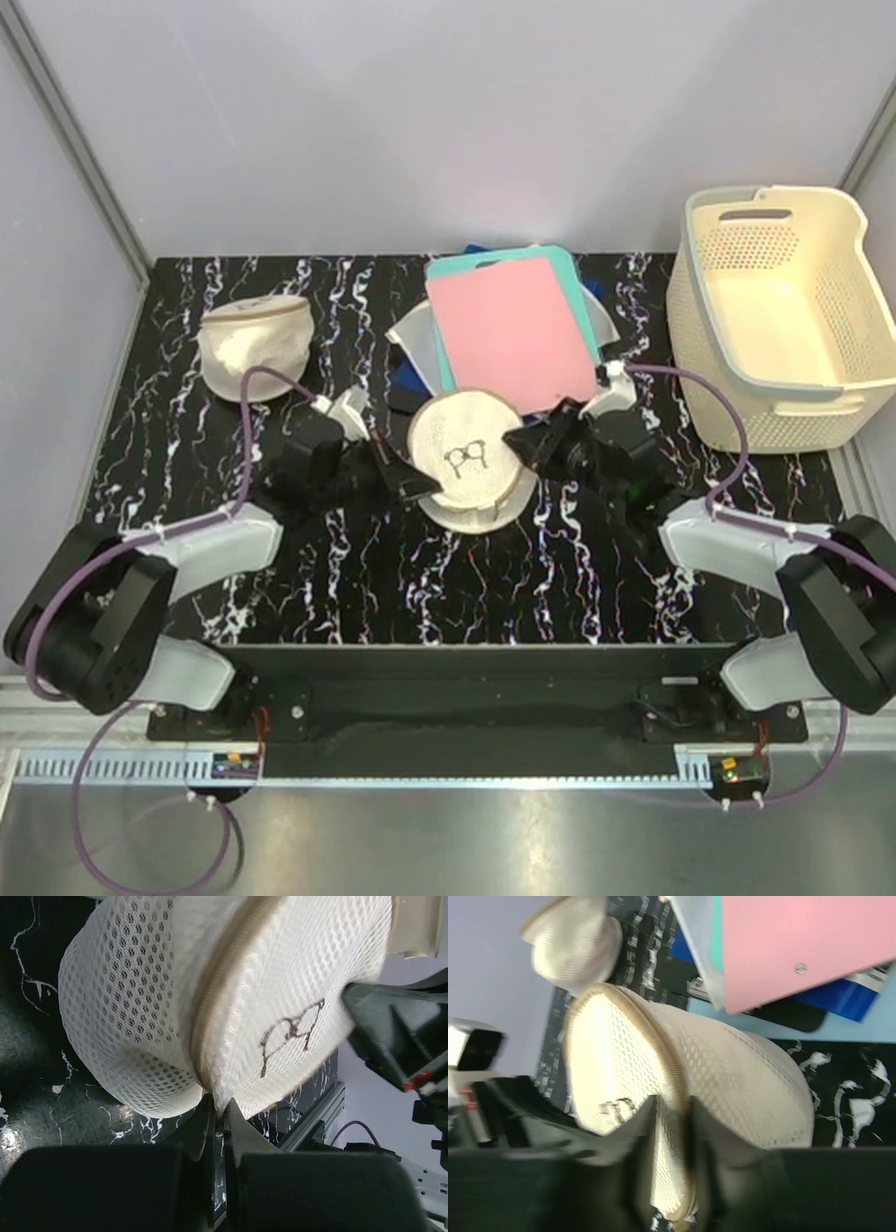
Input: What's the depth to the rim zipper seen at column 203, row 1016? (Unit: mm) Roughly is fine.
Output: Close to 109 mm.
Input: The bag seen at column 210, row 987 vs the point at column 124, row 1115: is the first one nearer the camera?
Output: Yes
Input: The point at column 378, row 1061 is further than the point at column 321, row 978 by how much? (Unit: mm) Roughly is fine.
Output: Something like 52 mm.
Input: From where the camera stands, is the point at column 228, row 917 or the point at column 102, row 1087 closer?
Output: The point at column 228, row 917, by the look of it.
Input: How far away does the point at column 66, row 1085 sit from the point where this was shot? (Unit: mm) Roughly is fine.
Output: Close to 166 mm.
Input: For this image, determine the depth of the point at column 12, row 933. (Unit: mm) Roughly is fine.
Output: The depth is 137 mm.
